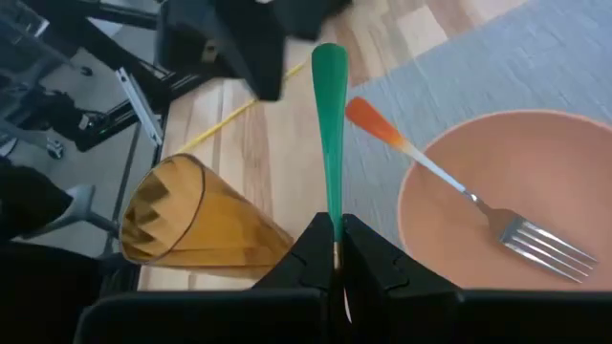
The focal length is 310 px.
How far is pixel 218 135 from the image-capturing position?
1.598ft

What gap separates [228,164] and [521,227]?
0.353 meters

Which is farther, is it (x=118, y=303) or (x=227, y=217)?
(x=227, y=217)

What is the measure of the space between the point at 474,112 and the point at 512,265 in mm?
144

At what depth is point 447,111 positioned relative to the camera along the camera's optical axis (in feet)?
1.026

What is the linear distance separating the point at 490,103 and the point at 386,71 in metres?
0.129

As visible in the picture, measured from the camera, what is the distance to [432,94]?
33.1 cm

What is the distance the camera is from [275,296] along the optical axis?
3.5 cm

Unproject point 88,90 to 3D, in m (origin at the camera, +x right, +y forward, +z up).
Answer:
(-1.714, 2.411, 0.651)

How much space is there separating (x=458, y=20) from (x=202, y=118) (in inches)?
15.81

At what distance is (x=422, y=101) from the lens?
333 millimetres

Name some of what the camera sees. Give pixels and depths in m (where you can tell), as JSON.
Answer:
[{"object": "fork", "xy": [459, 186]}, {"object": "orange bowl", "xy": [517, 191], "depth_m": 0.250}, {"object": "green utensil", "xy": [329, 134]}]

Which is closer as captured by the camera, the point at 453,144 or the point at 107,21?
the point at 453,144

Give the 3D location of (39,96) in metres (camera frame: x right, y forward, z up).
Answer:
(-0.498, 0.573, 0.144)

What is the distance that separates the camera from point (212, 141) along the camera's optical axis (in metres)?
0.486

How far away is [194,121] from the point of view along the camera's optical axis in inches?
20.85

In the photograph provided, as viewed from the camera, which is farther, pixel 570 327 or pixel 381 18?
pixel 381 18

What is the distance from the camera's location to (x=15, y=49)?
2536mm
